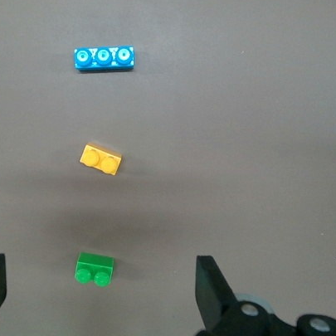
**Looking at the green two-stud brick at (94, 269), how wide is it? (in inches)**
About 2.6 in.

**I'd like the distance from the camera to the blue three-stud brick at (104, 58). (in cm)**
Its depth is about 49.9 cm.

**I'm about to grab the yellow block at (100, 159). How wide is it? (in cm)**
Maybe 3.7 cm.

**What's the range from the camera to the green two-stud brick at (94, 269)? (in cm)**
That's 54.7 cm.

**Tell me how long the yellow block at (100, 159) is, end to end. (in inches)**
2.5 in end to end.

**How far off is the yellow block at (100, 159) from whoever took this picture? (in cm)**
I'd estimate 52.4 cm.

